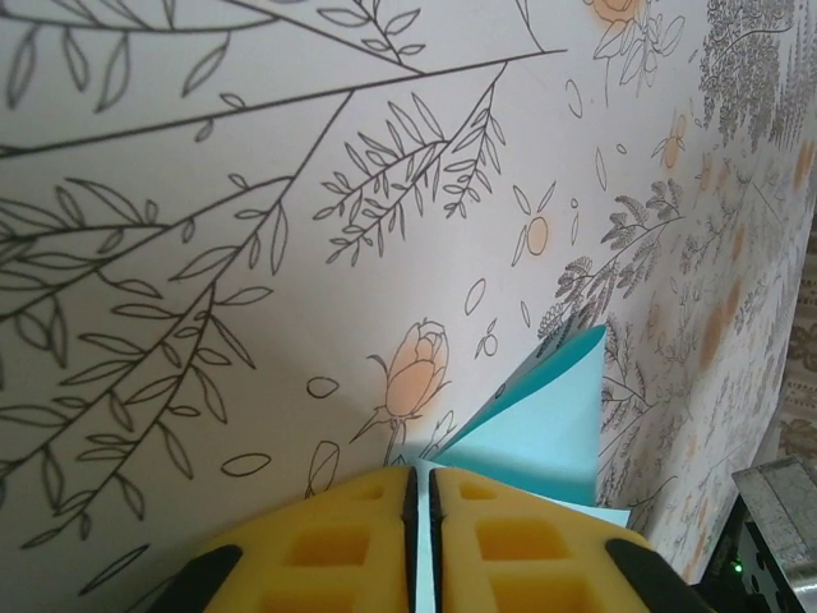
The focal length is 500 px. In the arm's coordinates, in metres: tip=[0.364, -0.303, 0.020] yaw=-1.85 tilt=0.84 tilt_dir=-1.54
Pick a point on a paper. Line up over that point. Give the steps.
Paper: at (534, 443)
Spot straight below the gripper: (410, 483)
Error right in the picture ~ 0.044 m
Error up in the picture ~ -0.009 m (measured in the arm's xy plane; from this camera angle, the point appears above the landing spot)
Picture right, in the arm's axes = (cos(yaw), sin(yaw)) = (cos(-1.85), sin(-1.85)) = (-0.276, -0.961)
Picture up, in the arm's axes = (-sin(yaw), cos(yaw)) = (0.961, -0.276)
Move = error right * picture right + error up * picture up = 0.044 * (-0.276, -0.961) + (-0.009) * (0.961, -0.276) = (-0.021, -0.040) m
Target = tip + move = (0.364, -0.303) + (-0.021, -0.040) = (0.343, -0.343) m
Length of the move = sqrt((-0.021)**2 + (-0.040)**2) = 0.045 m
Lined up before the move (within 0.02 m)? 0.045 >= 0.02, so no
